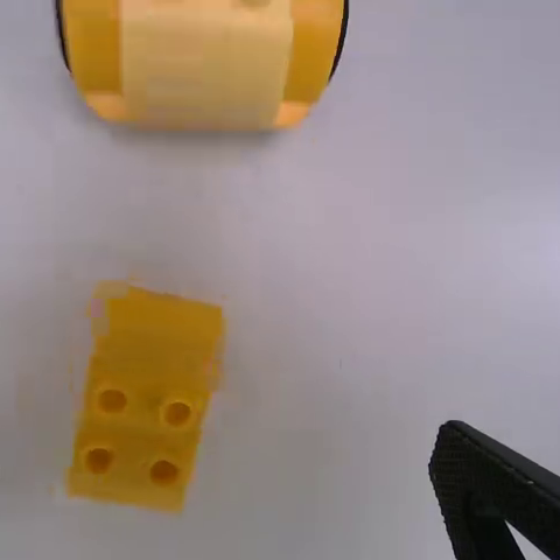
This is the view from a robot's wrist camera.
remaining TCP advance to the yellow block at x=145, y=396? It's 1.6 cm.
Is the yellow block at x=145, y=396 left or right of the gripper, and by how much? My estimate is 1.7 cm to the left.
